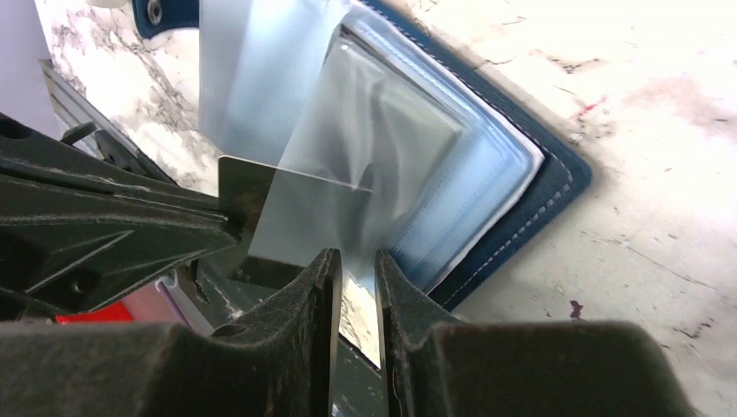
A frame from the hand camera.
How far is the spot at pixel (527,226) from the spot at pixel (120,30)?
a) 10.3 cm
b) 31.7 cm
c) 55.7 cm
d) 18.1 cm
b) 31.7 cm
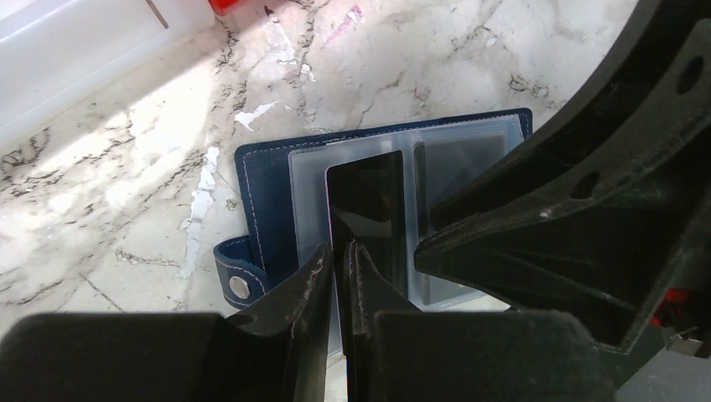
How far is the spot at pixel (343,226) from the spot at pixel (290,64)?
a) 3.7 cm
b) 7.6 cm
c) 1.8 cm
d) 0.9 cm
b) 7.6 cm
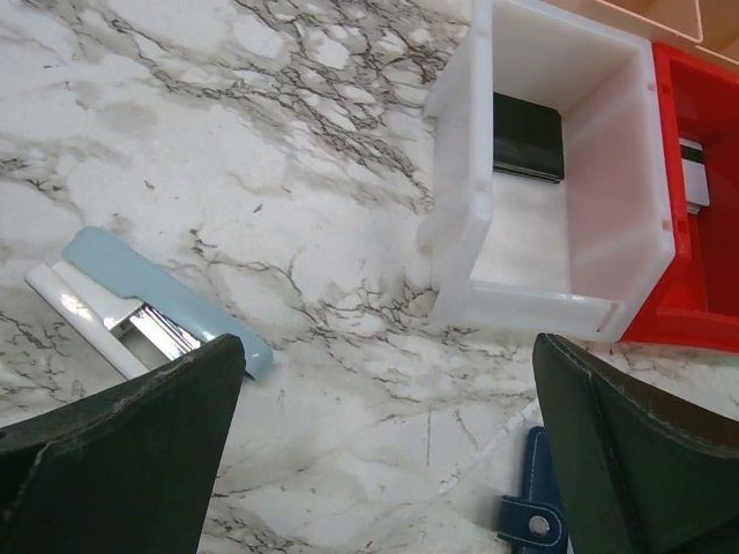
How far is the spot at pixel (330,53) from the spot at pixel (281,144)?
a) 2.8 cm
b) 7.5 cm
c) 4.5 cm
b) 7.5 cm
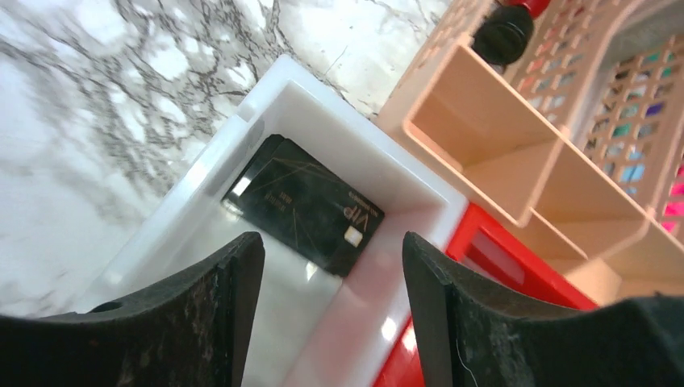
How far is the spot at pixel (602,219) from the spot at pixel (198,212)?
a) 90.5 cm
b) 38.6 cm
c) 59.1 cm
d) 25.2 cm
d) 25.2 cm
